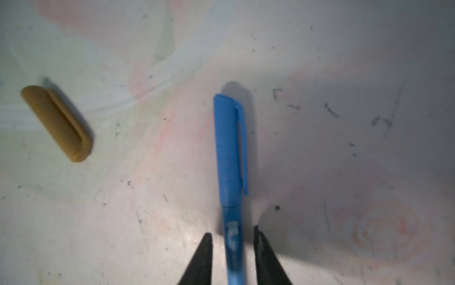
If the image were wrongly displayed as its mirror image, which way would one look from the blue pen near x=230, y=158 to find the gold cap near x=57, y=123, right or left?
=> Right
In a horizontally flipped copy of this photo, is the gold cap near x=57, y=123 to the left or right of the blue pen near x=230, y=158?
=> Right
